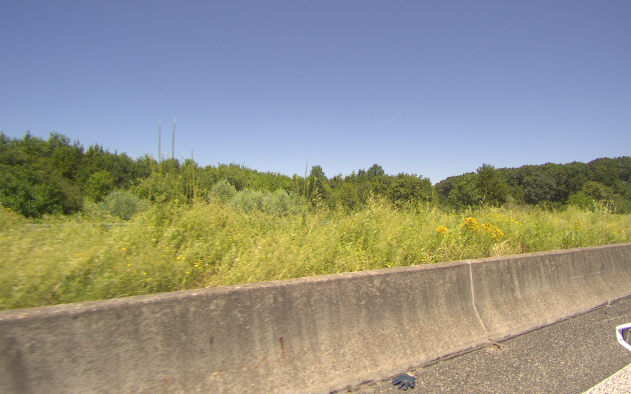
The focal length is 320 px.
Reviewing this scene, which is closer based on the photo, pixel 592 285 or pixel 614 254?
pixel 592 285

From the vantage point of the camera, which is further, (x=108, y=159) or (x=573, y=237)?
(x=108, y=159)

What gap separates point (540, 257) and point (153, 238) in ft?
16.0

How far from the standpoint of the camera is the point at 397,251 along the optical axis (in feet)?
12.8

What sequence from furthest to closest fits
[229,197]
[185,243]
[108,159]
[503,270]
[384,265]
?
[108,159] → [229,197] → [503,270] → [384,265] → [185,243]

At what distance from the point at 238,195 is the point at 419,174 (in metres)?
43.8

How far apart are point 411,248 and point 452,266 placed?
541mm

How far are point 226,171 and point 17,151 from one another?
29.1 meters

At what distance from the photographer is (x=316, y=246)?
3.29m

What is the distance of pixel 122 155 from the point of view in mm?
50792

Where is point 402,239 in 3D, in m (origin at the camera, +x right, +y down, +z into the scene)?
(1.10, 0.50, 4.20)

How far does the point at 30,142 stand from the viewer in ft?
153

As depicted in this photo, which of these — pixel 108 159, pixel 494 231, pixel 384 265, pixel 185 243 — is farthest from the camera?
pixel 108 159

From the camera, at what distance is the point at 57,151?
47765 millimetres

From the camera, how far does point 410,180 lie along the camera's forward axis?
59472 mm

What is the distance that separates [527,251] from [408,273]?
7.63 feet

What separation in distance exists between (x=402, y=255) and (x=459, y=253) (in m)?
1.10

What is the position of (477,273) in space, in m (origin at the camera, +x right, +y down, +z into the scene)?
(1.83, 0.82, 3.71)

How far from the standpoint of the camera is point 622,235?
6.93 m

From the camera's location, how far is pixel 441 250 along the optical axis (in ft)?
13.0

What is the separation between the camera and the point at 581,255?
5.15 m

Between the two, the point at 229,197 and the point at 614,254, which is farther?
the point at 229,197

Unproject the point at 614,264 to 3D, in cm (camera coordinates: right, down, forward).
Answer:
(525, 111, 573)
